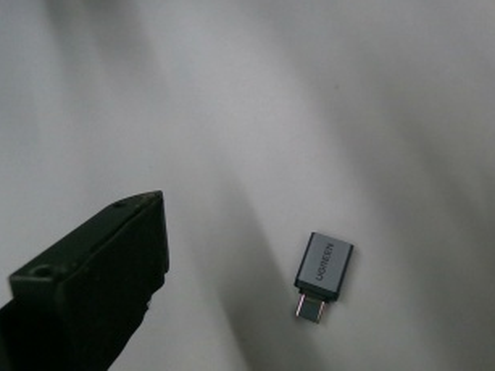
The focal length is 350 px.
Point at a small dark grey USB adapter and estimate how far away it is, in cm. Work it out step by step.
Pixel: (321, 271)
Edge pixels: (307, 317), (333, 239)
Span in pixels = √((333 - 307)² + (317 - 239)²) = 82 px
Real span ≈ 2.5 cm
Depth = focal length · real span / span in pixels = 350 · 2.5 / 82 = 10.7 cm
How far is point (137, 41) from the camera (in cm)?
16.3
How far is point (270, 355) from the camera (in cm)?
10.9
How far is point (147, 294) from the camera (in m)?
0.075
